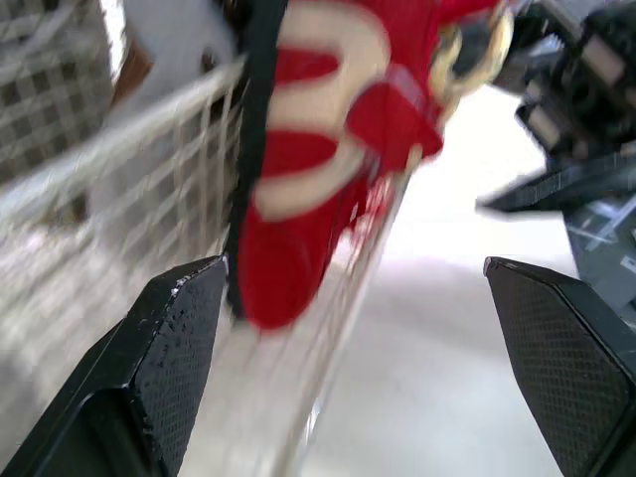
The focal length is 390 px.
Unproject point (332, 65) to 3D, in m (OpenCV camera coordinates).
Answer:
(0.004, -0.052, 0.119)

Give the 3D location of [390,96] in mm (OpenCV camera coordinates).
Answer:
(22, -45, 125)

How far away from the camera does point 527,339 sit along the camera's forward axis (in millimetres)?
81

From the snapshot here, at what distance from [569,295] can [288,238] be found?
88mm

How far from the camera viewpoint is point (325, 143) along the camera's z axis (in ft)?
0.417

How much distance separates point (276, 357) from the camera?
0.651ft

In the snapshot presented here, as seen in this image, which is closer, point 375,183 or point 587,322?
point 587,322

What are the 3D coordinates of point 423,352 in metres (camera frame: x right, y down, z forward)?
(0.058, 0.064, 0.219)

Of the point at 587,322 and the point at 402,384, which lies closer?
the point at 587,322

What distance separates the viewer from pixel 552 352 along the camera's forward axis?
2.83 inches

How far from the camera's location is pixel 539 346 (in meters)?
0.076

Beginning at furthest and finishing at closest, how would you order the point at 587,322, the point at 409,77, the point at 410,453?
the point at 410,453 → the point at 409,77 → the point at 587,322

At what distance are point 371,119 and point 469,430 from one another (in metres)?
0.158

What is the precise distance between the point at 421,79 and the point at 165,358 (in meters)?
0.114

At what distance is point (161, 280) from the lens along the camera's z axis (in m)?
0.077

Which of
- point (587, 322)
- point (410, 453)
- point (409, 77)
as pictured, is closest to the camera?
point (587, 322)

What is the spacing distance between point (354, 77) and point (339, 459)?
0.502 ft

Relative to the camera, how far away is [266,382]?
0.616 ft

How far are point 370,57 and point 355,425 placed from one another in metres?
0.155

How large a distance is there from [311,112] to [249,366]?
0.418 feet

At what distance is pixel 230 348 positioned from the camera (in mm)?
196

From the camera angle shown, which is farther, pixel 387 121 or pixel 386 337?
pixel 386 337

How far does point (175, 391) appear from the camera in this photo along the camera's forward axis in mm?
67
